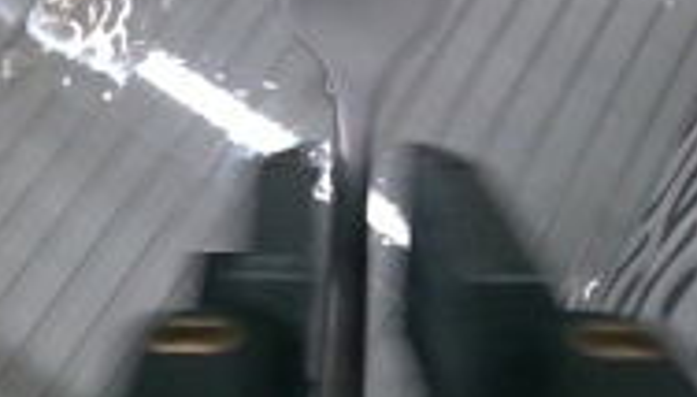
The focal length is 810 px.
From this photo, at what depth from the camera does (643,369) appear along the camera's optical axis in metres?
0.067

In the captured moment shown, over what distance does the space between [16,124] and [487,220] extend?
0.443 feet

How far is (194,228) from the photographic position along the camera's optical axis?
179mm

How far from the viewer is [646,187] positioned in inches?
7.55

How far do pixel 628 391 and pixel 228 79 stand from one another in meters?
0.142

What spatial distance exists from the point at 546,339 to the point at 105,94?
0.468 ft

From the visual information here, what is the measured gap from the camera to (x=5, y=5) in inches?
7.03

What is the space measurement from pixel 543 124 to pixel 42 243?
11.8 centimetres

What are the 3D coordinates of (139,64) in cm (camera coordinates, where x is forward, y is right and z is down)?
(18.9, -5.0, -3.2)

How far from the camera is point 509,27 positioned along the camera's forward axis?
0.655 ft

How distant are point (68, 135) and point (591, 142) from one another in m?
0.122

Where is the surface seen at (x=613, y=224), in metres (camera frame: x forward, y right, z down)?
(0.188, 0.059, 0.006)

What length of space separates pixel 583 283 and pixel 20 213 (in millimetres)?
126

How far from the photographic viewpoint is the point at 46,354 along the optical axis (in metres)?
0.169

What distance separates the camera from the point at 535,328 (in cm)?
7.1

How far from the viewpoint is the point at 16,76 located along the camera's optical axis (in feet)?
0.606

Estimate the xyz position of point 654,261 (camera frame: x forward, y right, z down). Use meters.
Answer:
(0.165, 0.060, 0.012)

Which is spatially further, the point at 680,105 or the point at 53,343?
the point at 680,105

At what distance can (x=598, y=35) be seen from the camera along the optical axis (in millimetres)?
202

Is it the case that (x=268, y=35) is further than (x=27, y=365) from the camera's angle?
Yes

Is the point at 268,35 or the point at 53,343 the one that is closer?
the point at 53,343
